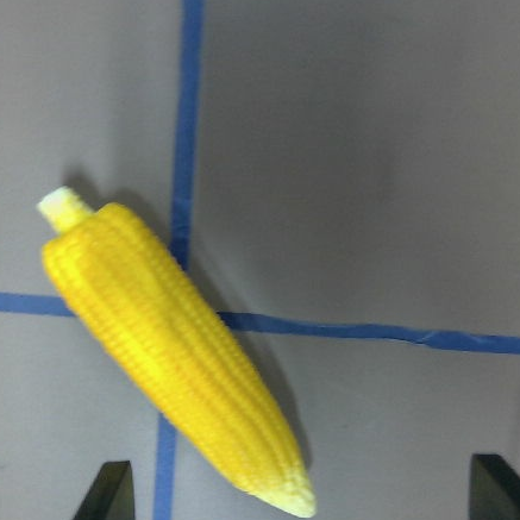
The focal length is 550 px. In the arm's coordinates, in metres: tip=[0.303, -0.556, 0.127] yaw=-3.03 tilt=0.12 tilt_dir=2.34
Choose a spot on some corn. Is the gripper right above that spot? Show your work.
Corn: at (174, 352)
Spot straight below the gripper: (258, 329)
Offset right in the image ≈ -0.042 m
Offset up in the image ≈ 0.002 m
Image right, in the arm's axes = (cos(yaw), sin(yaw)) = (cos(-3.03), sin(-3.03)) = (-0.994, -0.111)
Image up, in the arm's axes = (-sin(yaw), cos(yaw)) = (0.111, -0.994)
Move = offset right × image right + offset up × image up = -0.042 × (-0.994, -0.111) + 0.002 × (0.111, -0.994) = (0.042, 0.003) m
New position = tip + move = (0.303, -0.556) + (0.042, 0.003) = (0.345, -0.553) m
Length of the move = √(0.042² + 0.003²) = 0.042 m
Lined up (within 0.02 m)? 0.042 ≥ 0.02, so no
